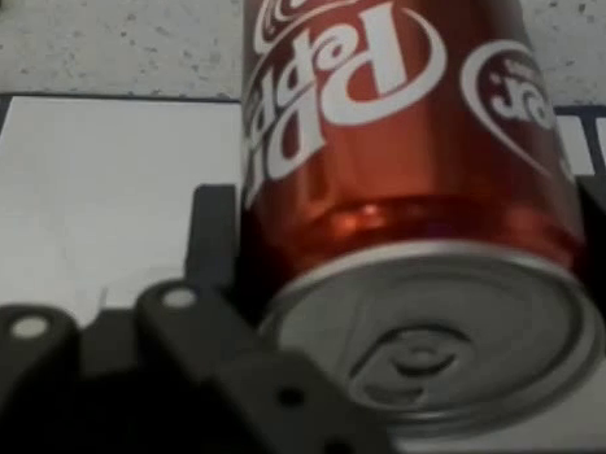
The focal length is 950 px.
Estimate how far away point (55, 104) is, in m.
0.34
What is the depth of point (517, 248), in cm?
13.4
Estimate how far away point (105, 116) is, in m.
0.33
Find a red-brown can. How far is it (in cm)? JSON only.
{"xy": [413, 231], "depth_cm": 13.4}
